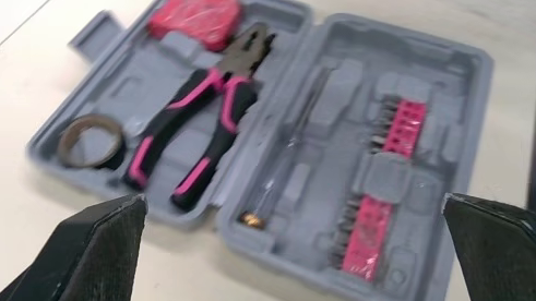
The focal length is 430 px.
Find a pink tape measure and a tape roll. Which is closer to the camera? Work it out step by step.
Pink tape measure: pixel (198, 14), depth ≈ 31.7 cm
Tape roll: pixel (88, 141), depth ≈ 26.7 cm
Comparison: 26.7 < 31.7
Answer: tape roll
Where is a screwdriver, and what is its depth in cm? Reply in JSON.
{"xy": [294, 141], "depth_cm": 26.3}
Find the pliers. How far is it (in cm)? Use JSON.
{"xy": [195, 107], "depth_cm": 27.9}
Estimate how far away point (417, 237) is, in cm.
23.4
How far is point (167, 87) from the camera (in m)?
0.287
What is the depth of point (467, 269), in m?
0.092
